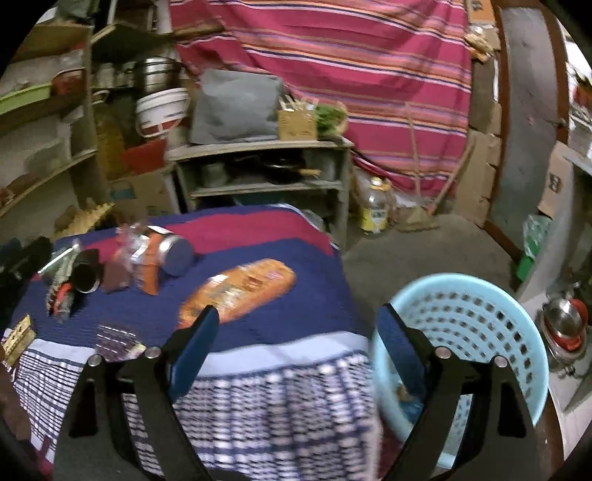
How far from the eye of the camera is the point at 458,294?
25.5cm

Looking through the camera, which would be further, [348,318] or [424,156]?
[424,156]

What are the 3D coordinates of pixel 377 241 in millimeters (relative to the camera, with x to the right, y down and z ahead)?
(444, -6, 1203)

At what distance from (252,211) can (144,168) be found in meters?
0.75

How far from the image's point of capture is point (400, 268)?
40.49 inches

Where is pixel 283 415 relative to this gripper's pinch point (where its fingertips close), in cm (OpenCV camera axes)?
(-1.2, 10.2, 1.5)

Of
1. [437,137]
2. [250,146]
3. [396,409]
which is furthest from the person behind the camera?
[437,137]

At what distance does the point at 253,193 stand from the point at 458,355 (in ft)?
3.40

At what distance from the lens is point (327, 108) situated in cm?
92.6

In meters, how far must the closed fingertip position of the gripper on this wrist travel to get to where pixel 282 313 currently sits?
0.11

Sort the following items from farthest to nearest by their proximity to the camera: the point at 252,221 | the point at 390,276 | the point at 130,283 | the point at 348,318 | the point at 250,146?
the point at 390,276
the point at 250,146
the point at 252,221
the point at 130,283
the point at 348,318

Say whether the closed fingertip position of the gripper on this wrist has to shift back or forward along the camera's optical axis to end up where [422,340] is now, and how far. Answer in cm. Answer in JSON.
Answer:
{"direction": "back", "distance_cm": 5.4}

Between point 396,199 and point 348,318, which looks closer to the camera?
point 348,318

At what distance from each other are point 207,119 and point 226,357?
1060 mm

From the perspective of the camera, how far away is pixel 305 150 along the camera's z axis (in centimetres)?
101.2

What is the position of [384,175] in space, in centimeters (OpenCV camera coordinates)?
(54.2, -41.4, 129.6)

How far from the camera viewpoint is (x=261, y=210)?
1.403 ft

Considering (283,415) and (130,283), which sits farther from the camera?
(130,283)

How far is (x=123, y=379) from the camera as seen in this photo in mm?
52

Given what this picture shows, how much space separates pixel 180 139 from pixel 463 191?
189.2 cm

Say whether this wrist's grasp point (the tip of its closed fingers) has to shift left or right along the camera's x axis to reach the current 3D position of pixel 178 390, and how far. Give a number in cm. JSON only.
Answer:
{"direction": "left", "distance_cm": 4.3}

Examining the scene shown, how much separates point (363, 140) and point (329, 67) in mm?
475

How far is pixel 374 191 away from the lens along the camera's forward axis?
3.772ft

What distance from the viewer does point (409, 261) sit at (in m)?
1.06

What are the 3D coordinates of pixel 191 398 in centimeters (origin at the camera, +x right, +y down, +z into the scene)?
(-9.7, 14.2, 15.6)

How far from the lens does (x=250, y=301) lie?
0.793 feet

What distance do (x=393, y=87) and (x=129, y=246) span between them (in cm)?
143.4
